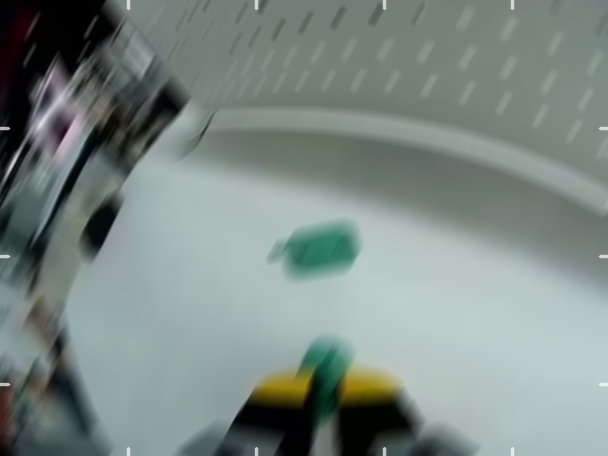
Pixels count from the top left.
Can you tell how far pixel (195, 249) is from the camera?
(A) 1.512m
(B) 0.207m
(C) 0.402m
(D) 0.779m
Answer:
B
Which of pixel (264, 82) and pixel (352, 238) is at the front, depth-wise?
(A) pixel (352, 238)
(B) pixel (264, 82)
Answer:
A
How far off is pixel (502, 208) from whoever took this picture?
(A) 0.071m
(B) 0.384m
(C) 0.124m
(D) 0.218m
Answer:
C
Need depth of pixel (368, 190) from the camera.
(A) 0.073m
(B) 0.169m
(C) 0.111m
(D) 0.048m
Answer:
B
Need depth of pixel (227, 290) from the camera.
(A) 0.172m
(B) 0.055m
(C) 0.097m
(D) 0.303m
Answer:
A
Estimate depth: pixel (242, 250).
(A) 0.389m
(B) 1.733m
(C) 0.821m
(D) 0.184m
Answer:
D
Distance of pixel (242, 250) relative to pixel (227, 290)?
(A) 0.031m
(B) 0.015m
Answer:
A
